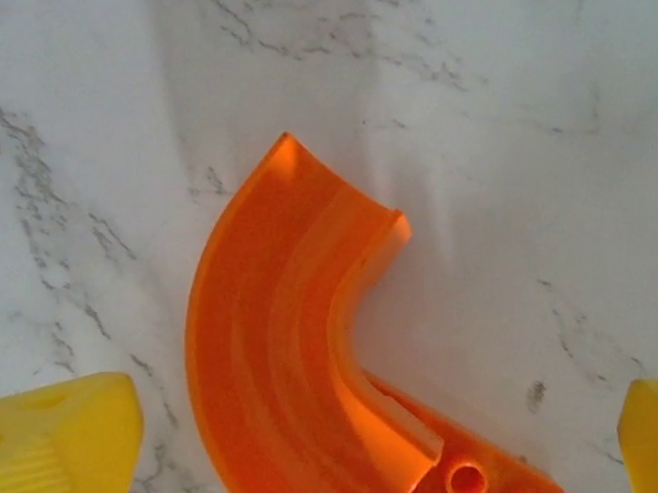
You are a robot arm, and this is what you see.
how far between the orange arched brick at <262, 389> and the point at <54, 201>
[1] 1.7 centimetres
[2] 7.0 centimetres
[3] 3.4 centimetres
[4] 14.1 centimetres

[2]

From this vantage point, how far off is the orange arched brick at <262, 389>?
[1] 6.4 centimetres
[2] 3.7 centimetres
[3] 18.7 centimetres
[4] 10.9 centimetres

[4]

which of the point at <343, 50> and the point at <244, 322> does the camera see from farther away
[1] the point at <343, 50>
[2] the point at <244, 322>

[1]

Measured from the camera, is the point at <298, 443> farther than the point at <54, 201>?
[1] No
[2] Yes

[1]

